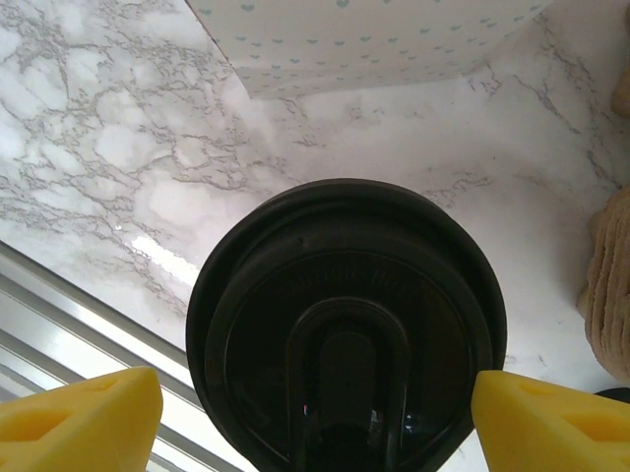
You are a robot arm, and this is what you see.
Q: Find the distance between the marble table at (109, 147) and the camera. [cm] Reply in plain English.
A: Measured from the camera, the marble table at (109, 147) is 21.2 centimeters away.
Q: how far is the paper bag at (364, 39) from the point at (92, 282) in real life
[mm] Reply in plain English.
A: Between the point at (92, 282) and the paper bag at (364, 39), the distance is 194 millimeters.
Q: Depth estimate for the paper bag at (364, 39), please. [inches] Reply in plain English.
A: The distance from the camera to the paper bag at (364, 39) is 5.2 inches.
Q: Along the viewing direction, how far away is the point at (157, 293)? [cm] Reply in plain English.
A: Looking through the camera, the point at (157, 293) is about 22.1 centimeters away.
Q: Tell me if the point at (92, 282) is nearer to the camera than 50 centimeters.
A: Yes.
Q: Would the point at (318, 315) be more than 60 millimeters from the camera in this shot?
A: Yes.
